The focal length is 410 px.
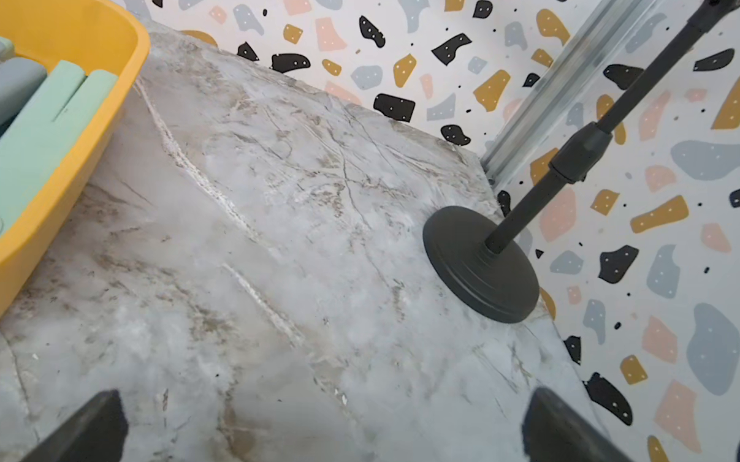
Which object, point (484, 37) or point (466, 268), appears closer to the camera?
point (466, 268)

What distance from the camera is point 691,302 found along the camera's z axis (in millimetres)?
384

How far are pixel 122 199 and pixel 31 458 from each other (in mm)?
219

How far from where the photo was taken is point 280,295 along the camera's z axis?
27.3 centimetres

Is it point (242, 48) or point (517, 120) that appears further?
point (517, 120)

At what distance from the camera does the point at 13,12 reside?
0.813 feet

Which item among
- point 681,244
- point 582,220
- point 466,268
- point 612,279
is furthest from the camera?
point 582,220

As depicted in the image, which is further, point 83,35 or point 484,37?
point 484,37

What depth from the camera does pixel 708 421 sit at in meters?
0.36

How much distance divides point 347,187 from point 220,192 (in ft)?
0.40

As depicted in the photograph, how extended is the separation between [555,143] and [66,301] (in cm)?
53.2

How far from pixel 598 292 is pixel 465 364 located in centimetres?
21.6

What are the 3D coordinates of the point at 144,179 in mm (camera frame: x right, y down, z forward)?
(-159, -34, 273)

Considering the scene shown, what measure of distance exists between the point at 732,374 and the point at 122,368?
42.0 cm

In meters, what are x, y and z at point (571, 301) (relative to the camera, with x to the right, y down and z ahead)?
(0.213, 0.066, 0.479)

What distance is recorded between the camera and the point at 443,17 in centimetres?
46.7

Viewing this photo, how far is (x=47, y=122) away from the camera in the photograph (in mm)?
193

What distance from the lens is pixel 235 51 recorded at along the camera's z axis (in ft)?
1.51

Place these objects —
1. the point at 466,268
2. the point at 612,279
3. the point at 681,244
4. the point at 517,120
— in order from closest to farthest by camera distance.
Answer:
the point at 466,268 < the point at 681,244 < the point at 612,279 < the point at 517,120

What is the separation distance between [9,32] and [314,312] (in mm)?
285

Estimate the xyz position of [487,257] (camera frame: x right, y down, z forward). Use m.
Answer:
(0.100, 0.019, 0.380)

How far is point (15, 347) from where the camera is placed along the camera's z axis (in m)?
0.18

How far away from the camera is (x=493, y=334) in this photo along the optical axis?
35.4 centimetres
